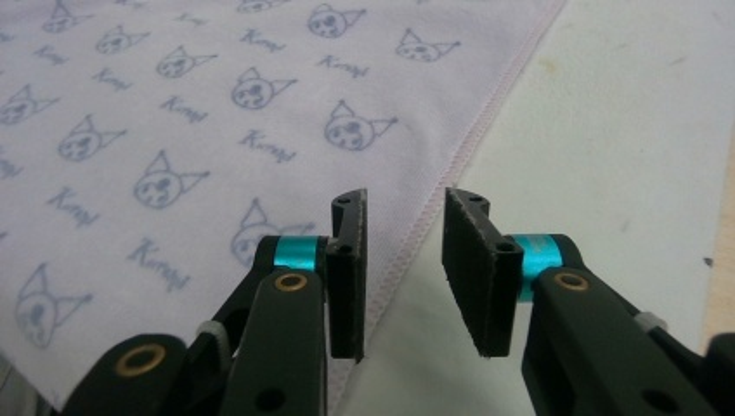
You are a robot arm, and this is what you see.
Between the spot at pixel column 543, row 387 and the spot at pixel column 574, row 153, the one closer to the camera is the spot at pixel column 543, row 387.
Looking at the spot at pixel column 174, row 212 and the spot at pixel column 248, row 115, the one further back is the spot at pixel column 248, row 115.
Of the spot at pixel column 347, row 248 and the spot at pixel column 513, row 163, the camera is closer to the spot at pixel column 347, row 248.
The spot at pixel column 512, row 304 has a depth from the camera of 70 millimetres.
